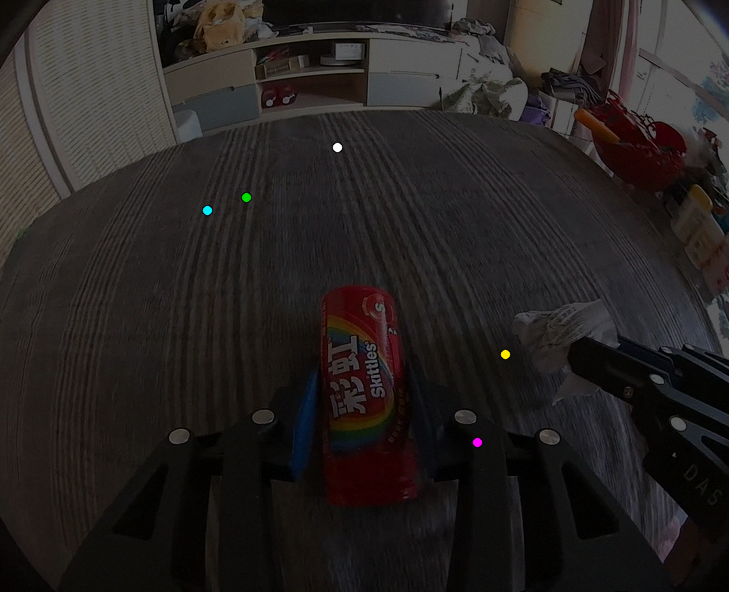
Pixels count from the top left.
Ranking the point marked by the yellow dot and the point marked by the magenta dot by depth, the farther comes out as the point marked by the yellow dot.
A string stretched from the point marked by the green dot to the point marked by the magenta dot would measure 21.9 cm.
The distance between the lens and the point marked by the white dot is 25.3 cm.
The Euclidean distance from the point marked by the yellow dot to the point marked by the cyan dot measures 23.0 cm.
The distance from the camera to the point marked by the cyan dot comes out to 19.5 cm.
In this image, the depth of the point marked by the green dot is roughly 20.3 cm.
